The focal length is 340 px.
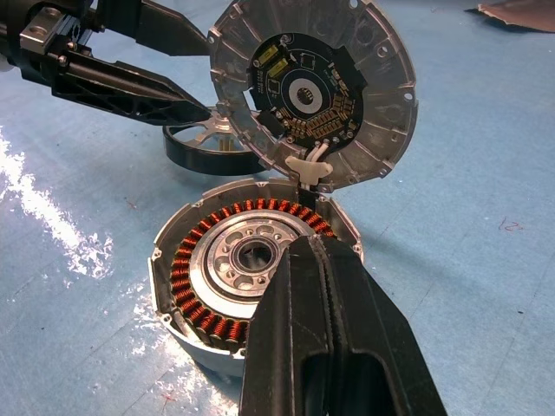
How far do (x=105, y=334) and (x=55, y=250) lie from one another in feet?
0.26

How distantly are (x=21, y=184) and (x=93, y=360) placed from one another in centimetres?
17.9

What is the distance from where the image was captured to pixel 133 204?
23.9cm

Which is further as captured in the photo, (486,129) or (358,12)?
(486,129)

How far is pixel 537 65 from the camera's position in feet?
1.00

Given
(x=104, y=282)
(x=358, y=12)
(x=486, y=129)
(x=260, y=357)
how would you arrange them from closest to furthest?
(x=260, y=357) → (x=358, y=12) → (x=104, y=282) → (x=486, y=129)

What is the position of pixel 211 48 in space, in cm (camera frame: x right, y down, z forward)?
(-2.7, -7.0, 15.1)

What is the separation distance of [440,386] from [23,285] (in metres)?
0.23

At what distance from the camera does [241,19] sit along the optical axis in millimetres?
135

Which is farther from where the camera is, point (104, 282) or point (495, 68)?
point (495, 68)

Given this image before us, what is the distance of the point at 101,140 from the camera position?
0.30 m

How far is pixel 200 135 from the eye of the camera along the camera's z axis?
226mm

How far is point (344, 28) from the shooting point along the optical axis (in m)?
0.12

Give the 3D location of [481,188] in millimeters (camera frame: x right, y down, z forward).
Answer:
(130, -12, 214)

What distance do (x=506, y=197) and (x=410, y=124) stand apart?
12.3 centimetres

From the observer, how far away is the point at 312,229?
0.555ft

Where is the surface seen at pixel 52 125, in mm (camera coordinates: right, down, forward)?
(-214, -80, 329)

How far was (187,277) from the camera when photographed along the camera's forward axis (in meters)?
0.16

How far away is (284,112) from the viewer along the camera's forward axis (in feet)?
0.53

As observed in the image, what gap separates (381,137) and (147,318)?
145 mm

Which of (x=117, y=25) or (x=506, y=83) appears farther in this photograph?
(x=506, y=83)

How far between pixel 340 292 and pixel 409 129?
0.08m

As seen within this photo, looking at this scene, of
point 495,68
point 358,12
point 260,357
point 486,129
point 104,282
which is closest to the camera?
point 260,357
